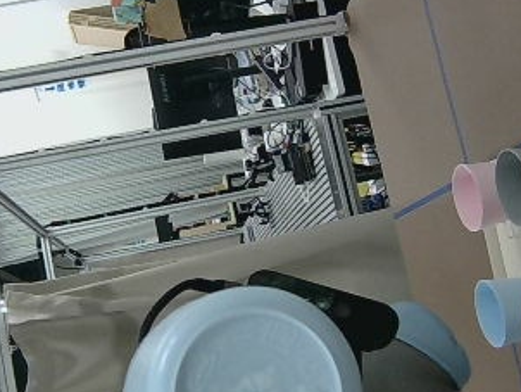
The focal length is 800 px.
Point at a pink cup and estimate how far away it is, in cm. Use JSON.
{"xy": [480, 208], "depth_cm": 85.9}
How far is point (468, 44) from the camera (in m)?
1.011
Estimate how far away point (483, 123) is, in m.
1.010
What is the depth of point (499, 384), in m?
1.126
